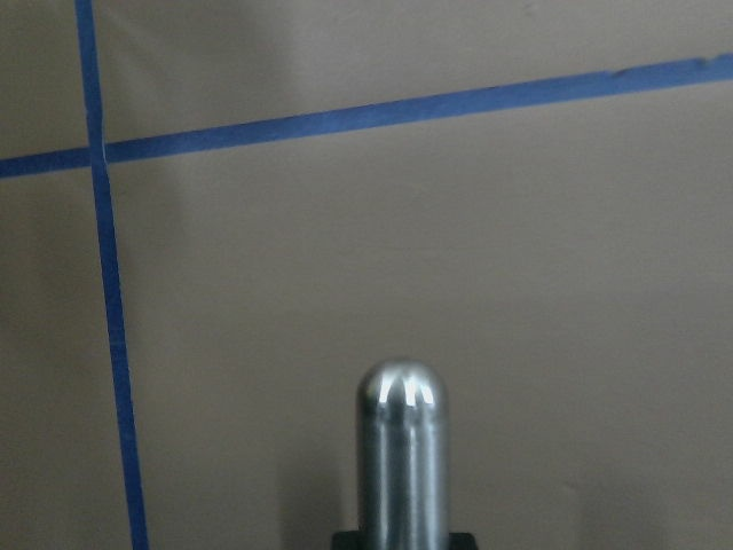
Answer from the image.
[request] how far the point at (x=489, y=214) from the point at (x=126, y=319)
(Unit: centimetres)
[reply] They're about 18.0 cm apart.
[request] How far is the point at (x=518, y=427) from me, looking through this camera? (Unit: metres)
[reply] It's 0.221 m away.
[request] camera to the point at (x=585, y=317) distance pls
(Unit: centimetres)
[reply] 21.2 cm from the camera.
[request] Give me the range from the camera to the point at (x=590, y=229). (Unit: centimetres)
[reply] Close to 21.0 cm.
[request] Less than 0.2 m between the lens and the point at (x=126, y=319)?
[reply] No.
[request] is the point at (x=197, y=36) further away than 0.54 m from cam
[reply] No.
